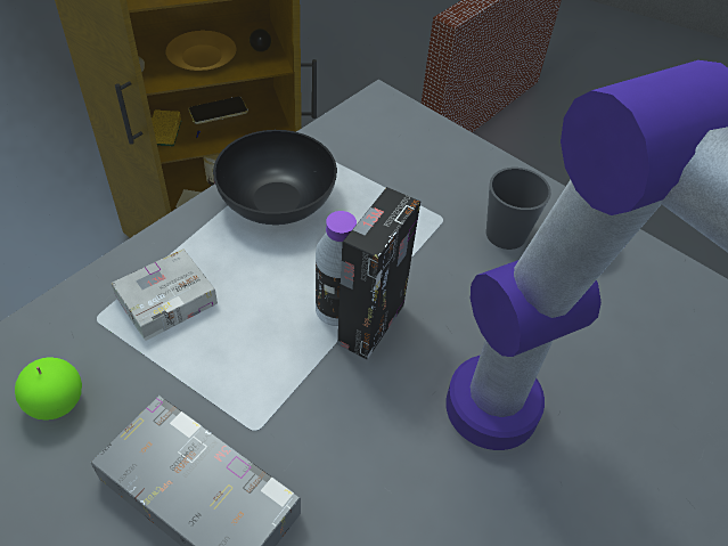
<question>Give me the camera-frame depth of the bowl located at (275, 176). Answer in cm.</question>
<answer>~94.8 centimetres.</answer>
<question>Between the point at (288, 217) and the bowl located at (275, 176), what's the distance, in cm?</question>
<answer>~12.1 centimetres.</answer>
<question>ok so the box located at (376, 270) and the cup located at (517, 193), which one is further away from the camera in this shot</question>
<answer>The cup.</answer>
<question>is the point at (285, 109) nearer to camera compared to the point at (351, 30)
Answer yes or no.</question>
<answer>Yes.</answer>
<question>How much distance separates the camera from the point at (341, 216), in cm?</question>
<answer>~71.8 centimetres.</answer>
